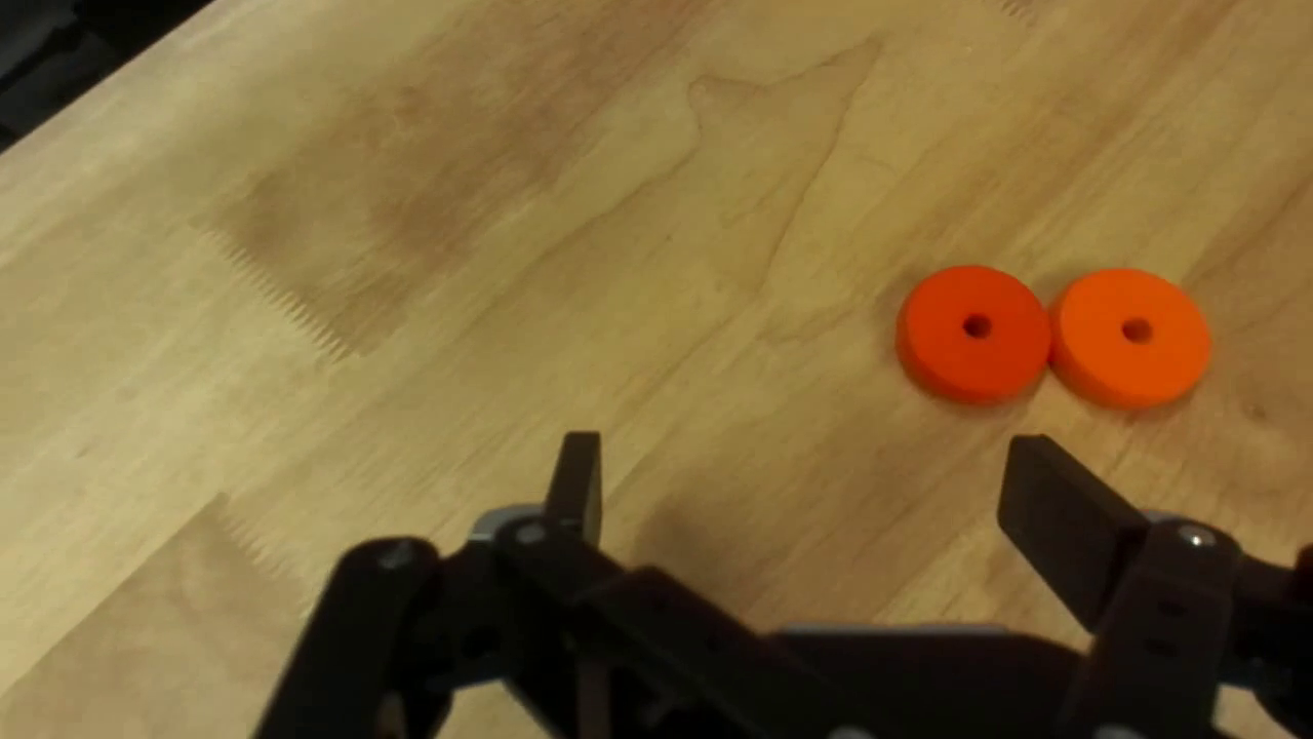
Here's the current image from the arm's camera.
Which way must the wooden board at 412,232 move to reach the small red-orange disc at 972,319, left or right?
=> Right
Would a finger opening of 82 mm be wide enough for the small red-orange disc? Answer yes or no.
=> Yes
